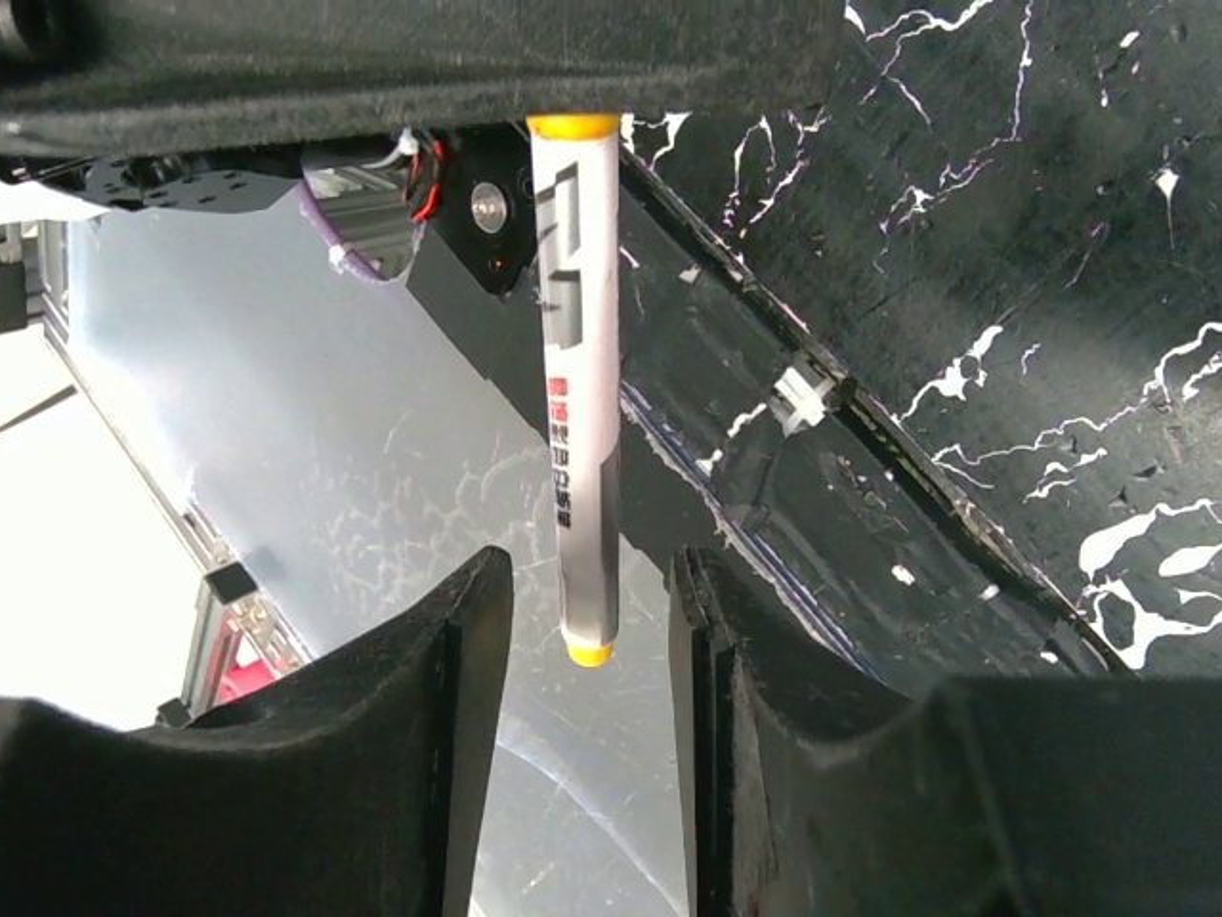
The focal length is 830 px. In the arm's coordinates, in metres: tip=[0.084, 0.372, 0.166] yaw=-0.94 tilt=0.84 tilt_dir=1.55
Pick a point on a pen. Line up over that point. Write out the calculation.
Pen: pixel (575, 138)
Spot straight below the gripper: (589, 562)
Error right in the image ≈ 0.017 m
Error up in the image ≈ 0.072 m
Image right, in the arm's axes = (cos(yaw), sin(yaw)) = (cos(-0.94), sin(-0.94)) = (0.590, -0.808)
Image up, in the arm's axes = (-sin(yaw), cos(yaw)) = (0.808, 0.590)
Move = error right × image right + error up × image up = 0.017 × (0.590, -0.808) + 0.072 × (0.808, 0.590) = (0.068, 0.029) m
New position = tip + move = (0.084, 0.372) + (0.068, 0.029) = (0.152, 0.401) m
Distance to move = √(0.068² + 0.029²) = 0.074 m
Lined up before the move (within 0.02 m)? 0.074 ≥ 0.02, so no
